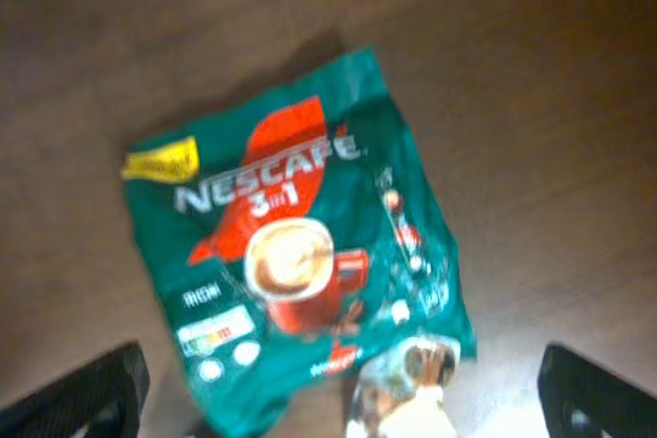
Lateral offset, tool tip to the green Nescafe bag at (288, 231)?
Answer: 3.6 centimeters left.
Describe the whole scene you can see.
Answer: A green Nescafe 3in1 bag with red and yellow markings lies on a dark brown surface. A smaller shiny item with brown and pale patches is beside its lower edge, and dark gripper fingers show at the bottom corners. The image is somewhat blurry, with a bright reflection at the lower right.
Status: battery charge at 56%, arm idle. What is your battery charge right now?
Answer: My battery charge is 56%.
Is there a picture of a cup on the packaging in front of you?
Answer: Yes, a red cup of frothy coffee is printed on it.
Is the green Nescafe bag at (288, 231) still farther away than 11 centimeters along the line the tool tip is pointing? (Y/N)
Answer: Y.
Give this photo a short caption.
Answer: Green Nescafe 3in1 bag on a brown surface
